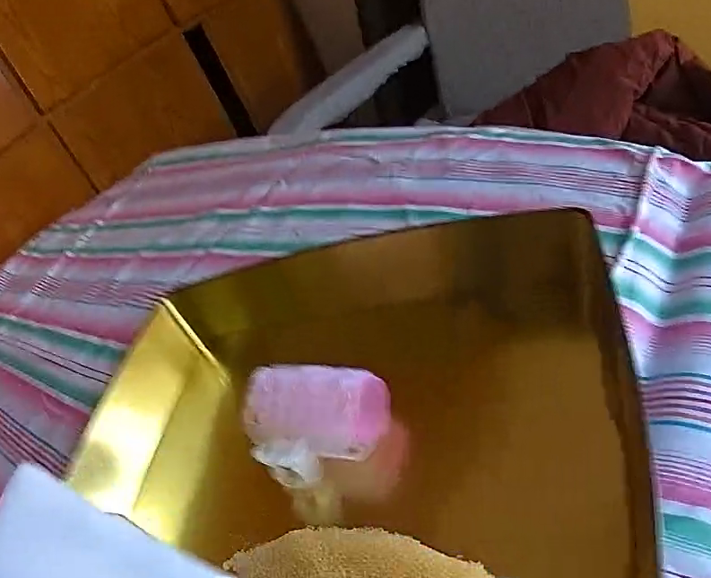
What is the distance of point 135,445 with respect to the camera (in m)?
0.315

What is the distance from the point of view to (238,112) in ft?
4.201

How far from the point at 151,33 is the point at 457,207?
97.7 centimetres

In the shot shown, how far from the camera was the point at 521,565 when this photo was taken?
0.641 feet

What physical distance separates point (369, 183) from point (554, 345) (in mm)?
262

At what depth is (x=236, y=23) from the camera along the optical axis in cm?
123.2

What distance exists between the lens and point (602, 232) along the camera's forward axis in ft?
1.097

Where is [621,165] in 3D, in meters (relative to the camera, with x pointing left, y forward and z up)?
(-0.201, 0.388, 0.107)

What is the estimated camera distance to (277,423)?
10.50 inches

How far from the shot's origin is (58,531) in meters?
0.151

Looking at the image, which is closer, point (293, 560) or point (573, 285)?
point (293, 560)

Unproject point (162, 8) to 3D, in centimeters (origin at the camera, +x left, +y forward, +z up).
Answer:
(41.4, 107.3, 65.6)

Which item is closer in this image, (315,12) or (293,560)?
(293,560)

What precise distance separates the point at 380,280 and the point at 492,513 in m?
0.160

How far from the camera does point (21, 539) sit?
0.481ft

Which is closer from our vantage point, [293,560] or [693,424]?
[293,560]

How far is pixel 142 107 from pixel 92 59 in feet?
0.518
